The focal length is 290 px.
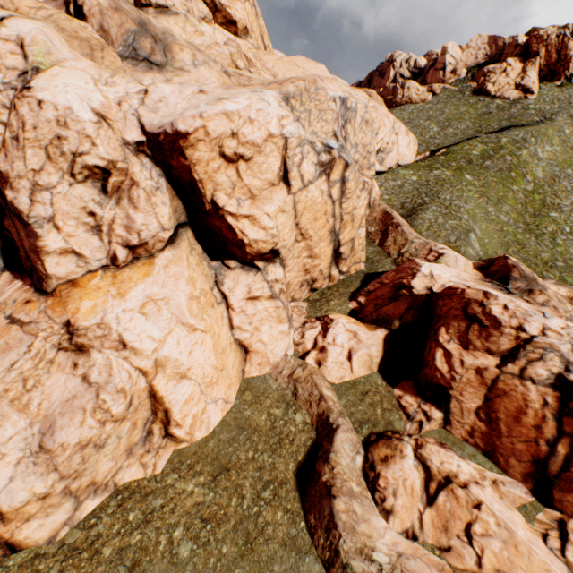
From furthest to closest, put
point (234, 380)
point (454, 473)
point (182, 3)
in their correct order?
point (182, 3), point (234, 380), point (454, 473)

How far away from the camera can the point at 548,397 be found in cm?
1453

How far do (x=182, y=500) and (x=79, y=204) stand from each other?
15372 millimetres

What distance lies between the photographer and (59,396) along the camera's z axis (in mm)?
12773

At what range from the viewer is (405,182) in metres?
38.7

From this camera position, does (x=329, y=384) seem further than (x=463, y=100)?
No

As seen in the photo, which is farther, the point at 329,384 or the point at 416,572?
the point at 329,384

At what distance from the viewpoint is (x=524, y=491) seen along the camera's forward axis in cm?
1430

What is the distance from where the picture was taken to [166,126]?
1499cm

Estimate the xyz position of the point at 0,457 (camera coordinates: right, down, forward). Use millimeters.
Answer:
(-11123, 6667, 11141)

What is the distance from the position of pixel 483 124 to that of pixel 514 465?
66.4 meters

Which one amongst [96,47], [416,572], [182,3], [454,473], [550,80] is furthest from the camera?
[550,80]

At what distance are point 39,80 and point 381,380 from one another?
26670 millimetres

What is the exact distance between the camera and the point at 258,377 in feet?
61.9

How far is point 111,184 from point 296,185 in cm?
1041

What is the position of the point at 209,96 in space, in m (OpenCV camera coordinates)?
(-5.06, -12.59, 18.95)

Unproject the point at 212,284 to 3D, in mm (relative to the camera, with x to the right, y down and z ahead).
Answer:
(-4874, -148, 18906)

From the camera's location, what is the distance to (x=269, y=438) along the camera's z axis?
1566cm

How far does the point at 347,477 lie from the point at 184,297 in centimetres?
1251

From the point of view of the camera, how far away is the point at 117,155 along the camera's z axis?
15031 millimetres

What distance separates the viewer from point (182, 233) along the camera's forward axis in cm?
1797

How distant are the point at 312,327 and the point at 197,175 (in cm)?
1269

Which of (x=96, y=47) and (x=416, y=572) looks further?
(x=96, y=47)
